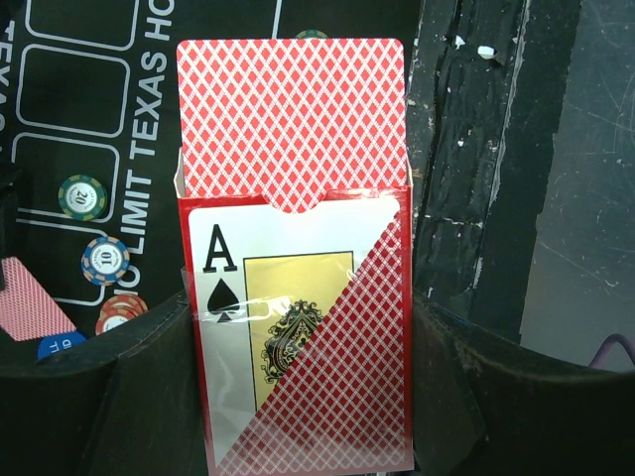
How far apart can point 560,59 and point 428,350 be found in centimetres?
40.7

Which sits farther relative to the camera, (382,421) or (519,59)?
(519,59)

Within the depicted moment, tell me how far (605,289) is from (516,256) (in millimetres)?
106

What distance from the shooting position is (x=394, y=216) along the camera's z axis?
11.0 centimetres

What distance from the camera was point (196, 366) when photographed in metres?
0.11

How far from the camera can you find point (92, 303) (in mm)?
363

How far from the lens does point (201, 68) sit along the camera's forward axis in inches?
4.14

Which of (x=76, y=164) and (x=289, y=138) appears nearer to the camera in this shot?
(x=289, y=138)

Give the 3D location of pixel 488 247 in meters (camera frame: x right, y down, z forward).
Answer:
(0.178, 0.006, 0.387)

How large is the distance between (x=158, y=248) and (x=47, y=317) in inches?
4.59

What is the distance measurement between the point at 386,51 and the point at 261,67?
3.5 centimetres

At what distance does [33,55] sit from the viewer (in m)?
0.34

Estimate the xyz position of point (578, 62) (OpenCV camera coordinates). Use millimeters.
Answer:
(266, -176, 380)

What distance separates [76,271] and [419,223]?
33.2 cm

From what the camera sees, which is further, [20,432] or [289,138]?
[289,138]

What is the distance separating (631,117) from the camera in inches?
15.27

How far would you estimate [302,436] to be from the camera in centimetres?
11.6

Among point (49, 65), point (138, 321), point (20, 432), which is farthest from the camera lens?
point (49, 65)

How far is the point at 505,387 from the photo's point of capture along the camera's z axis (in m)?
0.06

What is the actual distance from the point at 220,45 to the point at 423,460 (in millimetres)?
128

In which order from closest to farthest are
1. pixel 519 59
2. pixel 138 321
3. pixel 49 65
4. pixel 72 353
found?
pixel 72 353
pixel 138 321
pixel 49 65
pixel 519 59

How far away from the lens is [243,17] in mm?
354

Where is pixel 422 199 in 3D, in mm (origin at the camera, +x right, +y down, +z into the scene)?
(112, -41, 389)
